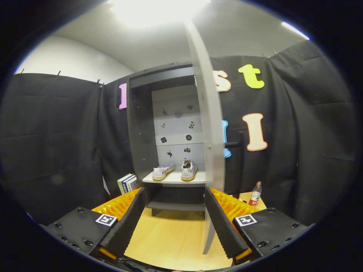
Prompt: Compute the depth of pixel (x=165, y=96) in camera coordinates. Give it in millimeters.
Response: Approx. 830 mm

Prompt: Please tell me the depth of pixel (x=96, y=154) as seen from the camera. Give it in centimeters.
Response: Approx. 97.7 cm

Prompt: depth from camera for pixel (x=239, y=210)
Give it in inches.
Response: Approx. 3.2 in

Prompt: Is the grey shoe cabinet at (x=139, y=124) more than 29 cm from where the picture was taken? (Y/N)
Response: Y

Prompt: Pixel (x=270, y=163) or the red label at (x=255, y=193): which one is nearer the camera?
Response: The red label at (x=255, y=193)

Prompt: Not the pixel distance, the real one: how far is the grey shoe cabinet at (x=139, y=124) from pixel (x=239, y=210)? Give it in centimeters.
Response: Approx. 65.2 cm

